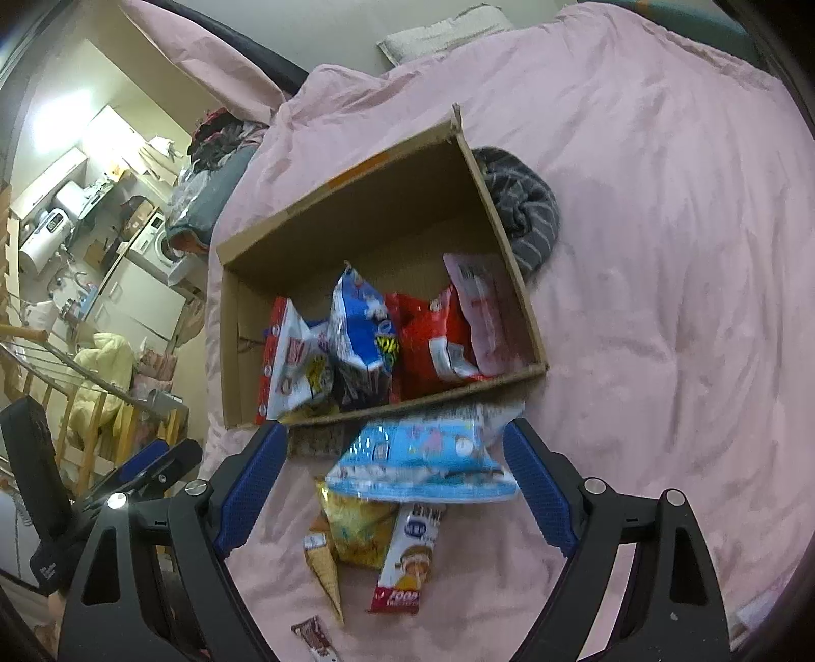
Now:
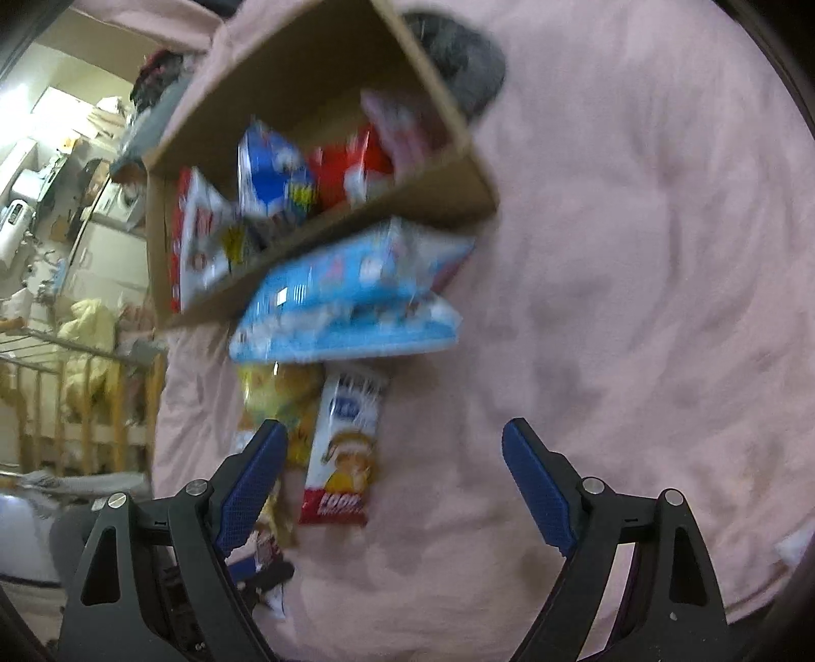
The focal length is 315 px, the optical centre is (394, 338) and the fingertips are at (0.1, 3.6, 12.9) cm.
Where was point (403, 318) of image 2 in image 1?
[483, 480]
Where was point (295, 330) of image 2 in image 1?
[397, 479]
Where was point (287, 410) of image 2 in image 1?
[367, 527]
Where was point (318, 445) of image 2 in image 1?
[391, 555]
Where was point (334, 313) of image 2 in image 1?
[432, 472]
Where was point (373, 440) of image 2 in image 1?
[432, 552]
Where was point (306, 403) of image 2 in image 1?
[381, 520]
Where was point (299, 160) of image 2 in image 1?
[385, 309]
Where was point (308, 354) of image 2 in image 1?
[406, 497]
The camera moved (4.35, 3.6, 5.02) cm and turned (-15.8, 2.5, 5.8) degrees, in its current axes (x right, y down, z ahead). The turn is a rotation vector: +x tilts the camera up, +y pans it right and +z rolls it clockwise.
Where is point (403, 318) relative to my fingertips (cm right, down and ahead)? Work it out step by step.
Match in image 1: (483, 480)
Lens distortion: too large to triangulate
Estimated depth ≈ 12.4 cm
Right of the camera = (x − centre x) × depth / focal length = (403 − 394) × 12.4 / 315 = 0.4 cm
Down from the camera = (y − centre y) × depth / focal length = (318 − 338) × 12.4 / 315 = -0.8 cm
Offset = (right, down, depth) − fingertips = (0.4, -0.8, 12.4) − (0.1, 3.6, 12.9) = (0.3, -4.4, -0.5) cm
Would closing now pinch that exact spot? no
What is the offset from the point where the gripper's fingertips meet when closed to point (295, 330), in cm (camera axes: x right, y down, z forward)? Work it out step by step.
Match in image 1: (397, 479)
Lens distortion: small
With the camera's turn undone = (397, 479) rotated by (15.8, -2.5, -5.8) degrees = (392, 384)
Disparity in x = 392 − 295 = 97 px
Pixels from centre = 392 − 394 = -2 px
Depth = (focal length × move right − pixels from centre × move ahead) / disparity = (315 × 4.35 − (-2) × 5.02) / 97 = (1370.25 − (-10.04)) / 97 = 1380.29 / 97 = 14.2 cm
Right of the camera = (x − centre x) × depth / focal length = (295 − 394) × 14.2 / 315 = -4.5 cm
Down from the camera = (y − centre y) × depth / focal length = (330 − 338) × 14.2 / 315 = -0.4 cm
Offset = (right, down, depth) − fingertips = (-4.5, -0.4, 14.2) − (0.1, 3.6, 12.9) = (-4.6, -4.0, 1.3) cm
Would closing now pinch that exact spot? no
